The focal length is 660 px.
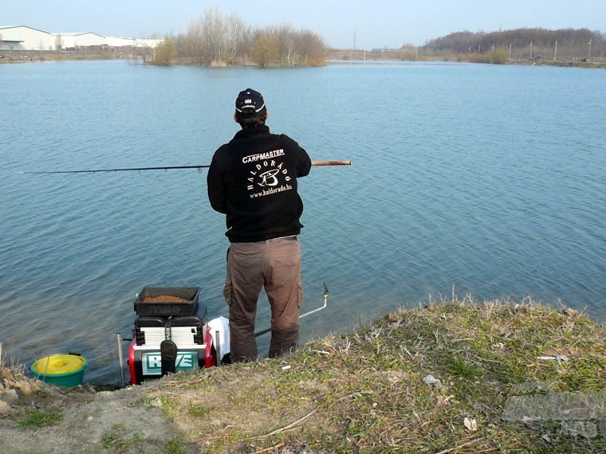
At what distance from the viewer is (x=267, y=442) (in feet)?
11.0

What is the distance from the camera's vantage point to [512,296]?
31.9 ft

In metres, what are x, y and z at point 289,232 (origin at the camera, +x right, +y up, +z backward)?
(-0.10, -0.04, -4.66)

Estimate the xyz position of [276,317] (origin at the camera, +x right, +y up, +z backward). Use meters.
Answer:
(-0.20, -0.68, -4.93)

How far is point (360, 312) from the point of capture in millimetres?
9109

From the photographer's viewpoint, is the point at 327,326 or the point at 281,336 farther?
the point at 327,326

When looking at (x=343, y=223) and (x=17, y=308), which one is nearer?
(x=17, y=308)

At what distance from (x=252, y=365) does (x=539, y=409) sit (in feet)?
5.78

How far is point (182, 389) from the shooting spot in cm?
394

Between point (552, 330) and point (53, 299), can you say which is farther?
point (53, 299)

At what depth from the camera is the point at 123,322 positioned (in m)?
8.56

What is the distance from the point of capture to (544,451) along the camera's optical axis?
3223 millimetres

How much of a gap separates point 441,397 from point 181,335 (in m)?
2.35

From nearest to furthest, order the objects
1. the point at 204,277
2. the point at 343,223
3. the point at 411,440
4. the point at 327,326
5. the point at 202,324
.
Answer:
the point at 411,440 → the point at 202,324 → the point at 327,326 → the point at 204,277 → the point at 343,223

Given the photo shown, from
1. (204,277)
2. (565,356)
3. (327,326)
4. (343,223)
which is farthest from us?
(343,223)

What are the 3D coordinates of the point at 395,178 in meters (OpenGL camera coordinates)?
(2.36, 1.26, -17.11)

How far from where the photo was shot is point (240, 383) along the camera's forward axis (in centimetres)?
399

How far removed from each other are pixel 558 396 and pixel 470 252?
818 centimetres

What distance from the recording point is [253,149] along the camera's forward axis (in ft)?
14.8

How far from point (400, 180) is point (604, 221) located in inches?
197

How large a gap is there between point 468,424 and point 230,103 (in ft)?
105

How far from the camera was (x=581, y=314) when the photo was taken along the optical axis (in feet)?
17.9

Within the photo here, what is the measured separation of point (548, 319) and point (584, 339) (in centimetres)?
46
